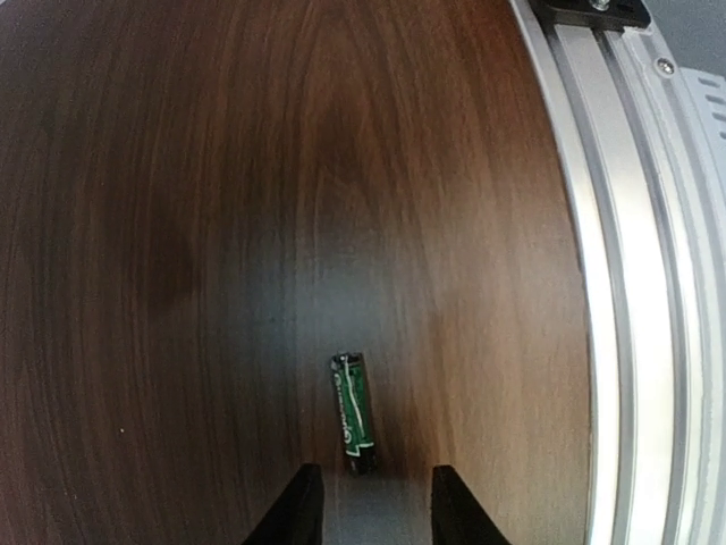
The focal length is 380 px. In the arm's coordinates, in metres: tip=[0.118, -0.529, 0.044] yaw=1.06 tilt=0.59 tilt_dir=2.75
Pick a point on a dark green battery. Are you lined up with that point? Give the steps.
Dark green battery: at (348, 371)
Going straight down, the gripper lands at: (384, 449)
Gap right in the picture ~ -0.013 m
Gap up in the picture ~ 0.029 m
Picture right, in the arm's axes = (cos(yaw), sin(yaw)) = (cos(1.06), sin(1.06)) = (0.489, 0.872)
Picture up, in the arm's axes = (-sin(yaw), cos(yaw)) = (-0.872, 0.489)
Move = gap right * picture right + gap up * picture up = -0.013 * (0.489, 0.872) + 0.029 * (-0.872, 0.489) = (-0.032, 0.003) m
Goal = tip + move = (0.118, -0.529) + (-0.032, 0.003) = (0.086, -0.526) m
Distance to move = sqrt((-0.032)**2 + 0.003**2) = 0.032 m
Lined up (within 0.02 m)? 0.032 >= 0.02, so no
